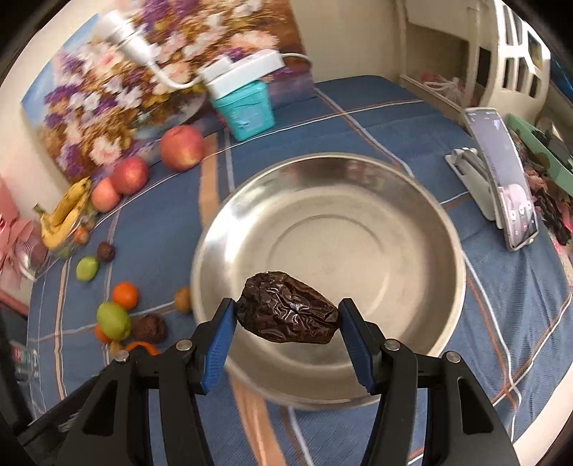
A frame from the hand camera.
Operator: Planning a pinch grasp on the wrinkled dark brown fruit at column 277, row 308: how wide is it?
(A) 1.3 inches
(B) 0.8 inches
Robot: A
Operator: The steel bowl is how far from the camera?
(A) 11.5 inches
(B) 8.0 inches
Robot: B
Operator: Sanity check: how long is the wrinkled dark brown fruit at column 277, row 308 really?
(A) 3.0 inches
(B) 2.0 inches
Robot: B
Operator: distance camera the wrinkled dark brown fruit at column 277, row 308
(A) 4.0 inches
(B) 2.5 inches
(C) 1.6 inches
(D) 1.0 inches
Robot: A
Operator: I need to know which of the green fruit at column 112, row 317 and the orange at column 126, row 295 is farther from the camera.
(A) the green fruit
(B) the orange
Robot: B
